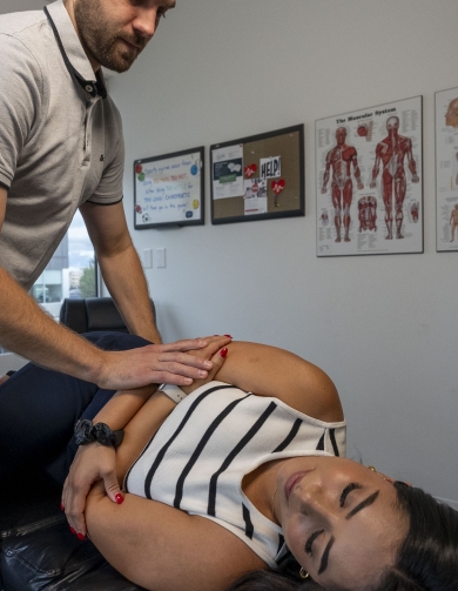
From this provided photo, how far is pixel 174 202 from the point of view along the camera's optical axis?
133 inches

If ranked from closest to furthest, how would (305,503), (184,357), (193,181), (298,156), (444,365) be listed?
(305,503)
(184,357)
(444,365)
(298,156)
(193,181)

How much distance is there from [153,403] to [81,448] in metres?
0.18

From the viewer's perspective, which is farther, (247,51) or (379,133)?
(247,51)

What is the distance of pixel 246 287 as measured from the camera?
9.89ft

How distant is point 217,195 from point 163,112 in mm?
768

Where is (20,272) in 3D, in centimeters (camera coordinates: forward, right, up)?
(126, -50, 6)

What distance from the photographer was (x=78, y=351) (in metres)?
1.11

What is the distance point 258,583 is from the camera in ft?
2.92

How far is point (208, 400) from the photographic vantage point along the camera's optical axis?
1112mm

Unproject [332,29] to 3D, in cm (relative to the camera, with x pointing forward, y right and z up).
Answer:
(260, 52, 133)

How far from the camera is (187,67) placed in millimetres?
3281

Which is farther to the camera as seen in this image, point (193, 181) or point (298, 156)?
point (193, 181)

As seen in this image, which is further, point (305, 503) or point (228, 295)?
point (228, 295)

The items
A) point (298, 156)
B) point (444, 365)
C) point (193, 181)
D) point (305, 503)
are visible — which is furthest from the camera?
point (193, 181)

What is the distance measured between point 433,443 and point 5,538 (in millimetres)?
1860

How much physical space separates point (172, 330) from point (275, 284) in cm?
89

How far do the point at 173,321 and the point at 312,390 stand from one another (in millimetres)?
2377

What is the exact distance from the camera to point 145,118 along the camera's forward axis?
140 inches

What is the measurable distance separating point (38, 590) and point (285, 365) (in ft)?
2.13

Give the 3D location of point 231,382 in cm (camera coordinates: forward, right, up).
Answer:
(119, 1, -20)

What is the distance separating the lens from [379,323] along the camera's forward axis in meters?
2.48

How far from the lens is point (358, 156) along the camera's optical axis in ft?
8.28
